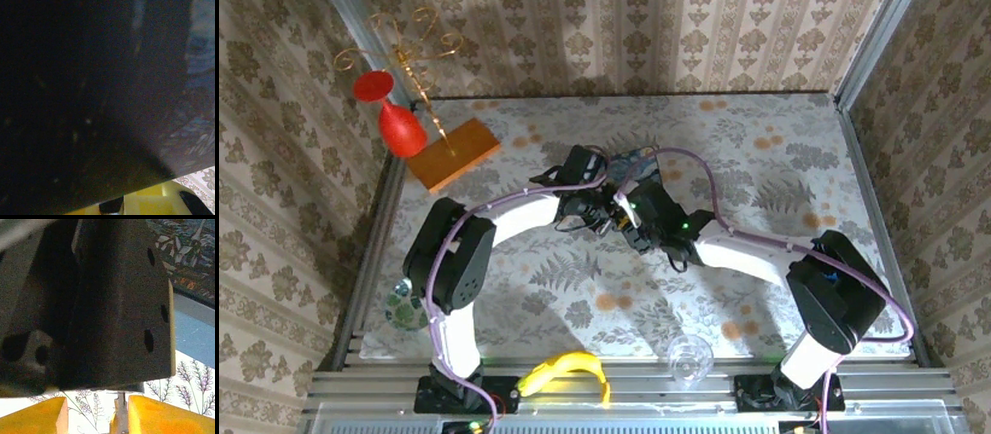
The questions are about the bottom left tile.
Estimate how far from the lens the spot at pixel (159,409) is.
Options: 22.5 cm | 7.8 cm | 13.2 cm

7.8 cm

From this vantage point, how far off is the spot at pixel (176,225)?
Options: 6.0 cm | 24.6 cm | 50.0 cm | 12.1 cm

12.1 cm

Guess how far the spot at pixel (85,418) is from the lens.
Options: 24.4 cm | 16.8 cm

16.8 cm

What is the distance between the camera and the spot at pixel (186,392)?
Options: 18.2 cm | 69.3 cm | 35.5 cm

18.2 cm

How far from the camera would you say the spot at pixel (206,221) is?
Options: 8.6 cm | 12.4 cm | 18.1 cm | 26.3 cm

12.4 cm

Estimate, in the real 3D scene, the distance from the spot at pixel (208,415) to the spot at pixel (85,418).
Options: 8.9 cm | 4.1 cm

8.9 cm

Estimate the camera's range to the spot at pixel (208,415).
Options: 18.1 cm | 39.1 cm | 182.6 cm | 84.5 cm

18.1 cm

